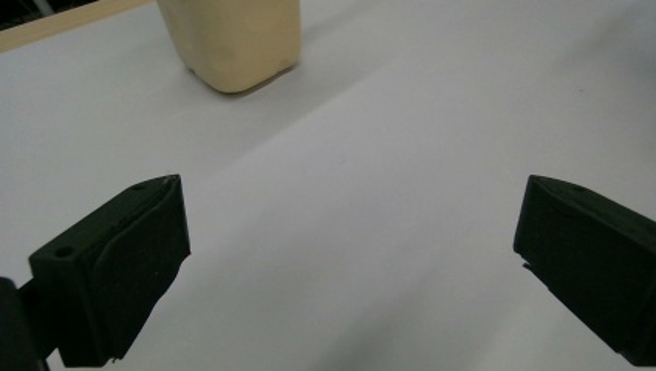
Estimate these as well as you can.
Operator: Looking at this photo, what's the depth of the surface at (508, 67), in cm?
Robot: 27.8 centimetres
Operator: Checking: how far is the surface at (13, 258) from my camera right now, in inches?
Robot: 6.7 inches
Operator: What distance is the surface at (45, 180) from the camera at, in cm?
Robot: 20.2 centimetres
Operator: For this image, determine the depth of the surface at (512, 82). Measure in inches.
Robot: 10.5 inches
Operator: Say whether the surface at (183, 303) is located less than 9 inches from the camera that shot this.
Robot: yes
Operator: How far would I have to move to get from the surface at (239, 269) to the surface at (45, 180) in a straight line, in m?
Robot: 0.139 metres
